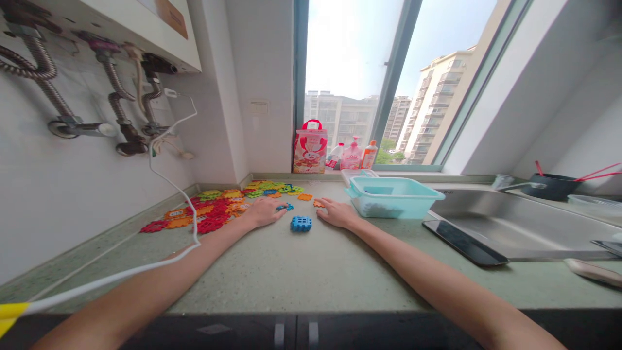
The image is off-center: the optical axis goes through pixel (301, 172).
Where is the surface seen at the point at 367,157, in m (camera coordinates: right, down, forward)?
(0.354, -0.109, 0.802)

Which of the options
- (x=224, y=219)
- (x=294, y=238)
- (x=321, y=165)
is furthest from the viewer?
(x=321, y=165)

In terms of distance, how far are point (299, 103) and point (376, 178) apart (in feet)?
1.905

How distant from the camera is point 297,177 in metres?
0.787

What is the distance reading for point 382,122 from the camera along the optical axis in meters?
0.769

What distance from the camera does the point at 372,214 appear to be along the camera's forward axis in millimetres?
466

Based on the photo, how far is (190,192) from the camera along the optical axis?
0.604m

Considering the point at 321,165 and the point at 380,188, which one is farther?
the point at 321,165

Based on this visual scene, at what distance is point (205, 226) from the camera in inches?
16.37

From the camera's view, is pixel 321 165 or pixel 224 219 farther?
pixel 321 165

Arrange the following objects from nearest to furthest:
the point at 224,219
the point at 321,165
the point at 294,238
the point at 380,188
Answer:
the point at 294,238 < the point at 224,219 < the point at 380,188 < the point at 321,165

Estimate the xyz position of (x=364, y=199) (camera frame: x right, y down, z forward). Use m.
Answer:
(0.190, 0.107, 0.454)

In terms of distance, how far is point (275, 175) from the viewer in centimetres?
79.3

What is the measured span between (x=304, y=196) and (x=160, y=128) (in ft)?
1.748

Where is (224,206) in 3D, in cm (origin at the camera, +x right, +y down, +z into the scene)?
(-26.0, 15.0, 50.6)

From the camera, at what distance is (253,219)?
40.0 centimetres

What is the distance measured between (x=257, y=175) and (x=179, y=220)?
15.85 inches

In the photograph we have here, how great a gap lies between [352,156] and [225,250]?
71.0 centimetres

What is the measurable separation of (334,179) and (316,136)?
0.964 feet

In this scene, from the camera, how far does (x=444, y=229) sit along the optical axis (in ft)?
1.374

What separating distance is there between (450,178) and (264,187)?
1061 mm

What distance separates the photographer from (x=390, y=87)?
703 millimetres
